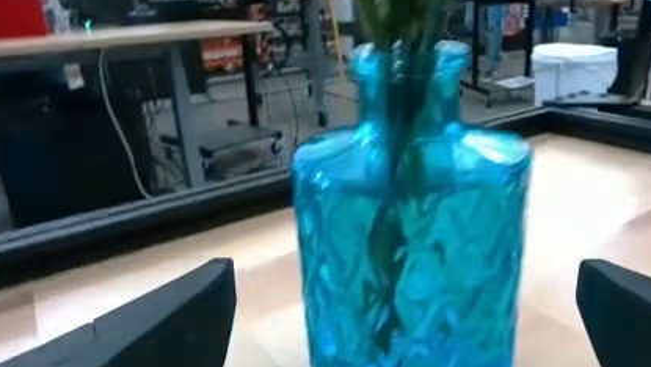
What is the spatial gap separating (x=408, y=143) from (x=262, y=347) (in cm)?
10.7

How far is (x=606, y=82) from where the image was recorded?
108.87 inches

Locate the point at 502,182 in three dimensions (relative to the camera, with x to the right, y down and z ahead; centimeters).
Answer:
(4.3, 0.0, 11.9)

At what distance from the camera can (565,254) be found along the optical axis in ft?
0.773

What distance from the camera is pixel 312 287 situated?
5.42 inches

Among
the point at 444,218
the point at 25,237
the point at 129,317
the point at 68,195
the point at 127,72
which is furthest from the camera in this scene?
the point at 127,72

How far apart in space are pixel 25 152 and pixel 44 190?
15.7 centimetres

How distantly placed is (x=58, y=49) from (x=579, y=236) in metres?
1.753

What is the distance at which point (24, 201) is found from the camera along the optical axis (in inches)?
81.80

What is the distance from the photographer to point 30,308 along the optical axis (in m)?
0.230

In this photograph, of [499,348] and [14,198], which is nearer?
[499,348]

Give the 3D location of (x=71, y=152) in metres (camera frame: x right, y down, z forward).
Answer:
(-0.992, -0.120, 2.068)

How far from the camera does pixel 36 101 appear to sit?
2.139 meters

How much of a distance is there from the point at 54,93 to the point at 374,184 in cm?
241.7

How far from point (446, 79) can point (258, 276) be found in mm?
150

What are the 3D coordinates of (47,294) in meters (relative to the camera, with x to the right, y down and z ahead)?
(-0.126, 0.051, 0.240)

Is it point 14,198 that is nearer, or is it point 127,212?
point 127,212

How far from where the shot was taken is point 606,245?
0.791ft

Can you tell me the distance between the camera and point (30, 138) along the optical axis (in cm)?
199.0

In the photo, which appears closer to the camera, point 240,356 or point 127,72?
point 240,356

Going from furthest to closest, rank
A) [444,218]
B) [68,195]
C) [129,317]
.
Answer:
[68,195]
[444,218]
[129,317]

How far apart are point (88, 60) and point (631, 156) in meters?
1.790

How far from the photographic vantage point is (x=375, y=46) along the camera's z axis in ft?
0.412
